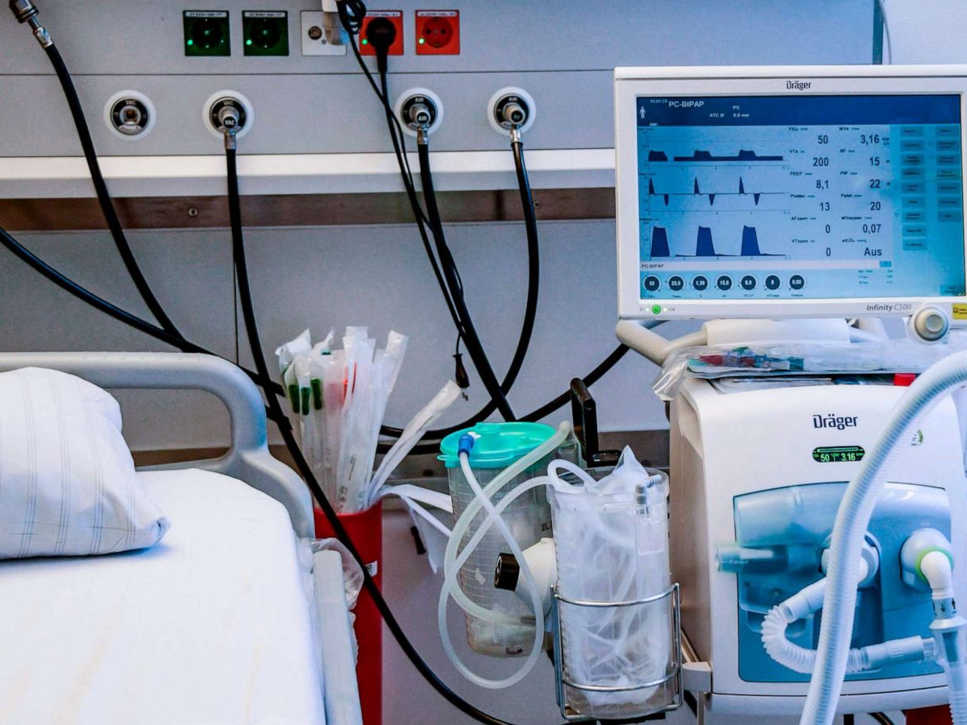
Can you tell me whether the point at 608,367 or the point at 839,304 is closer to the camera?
The point at 839,304.

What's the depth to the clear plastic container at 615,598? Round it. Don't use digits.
Five feet.

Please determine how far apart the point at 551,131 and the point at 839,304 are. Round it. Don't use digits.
Two feet.

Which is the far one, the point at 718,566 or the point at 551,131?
The point at 551,131.

